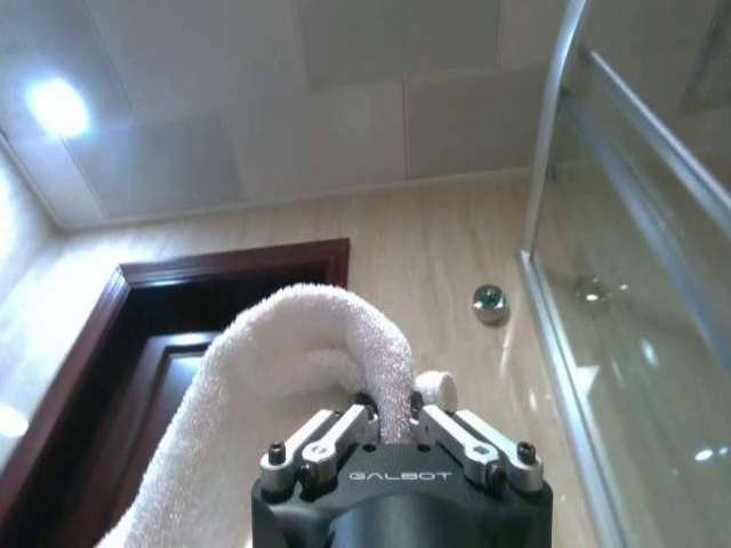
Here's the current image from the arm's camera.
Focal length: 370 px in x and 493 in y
Order the spot at pixel (282,256) and the towel at (287,365) by distance to the camera: which is closest? The towel at (287,365) is closest.
Compute the depth of the spot at pixel (378,177) in camera coordinates. About 1.40 m.
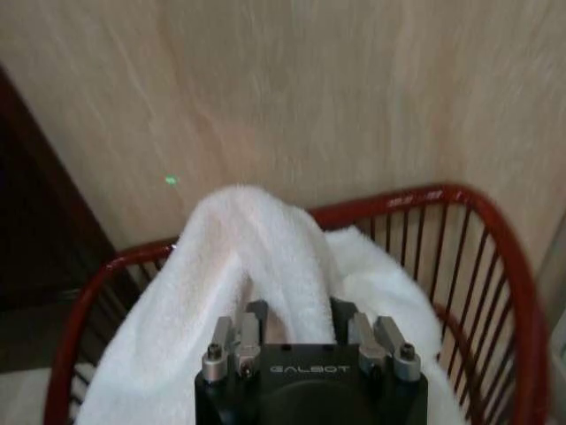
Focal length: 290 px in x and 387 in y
Order the spot at pixel (507,189) and the spot at pixel (375,50) by distance to the camera: which is closest? The spot at pixel (375,50) is closest.
Compute the depth of the spot at pixel (174,109) in camera coordinates. About 0.25 m.
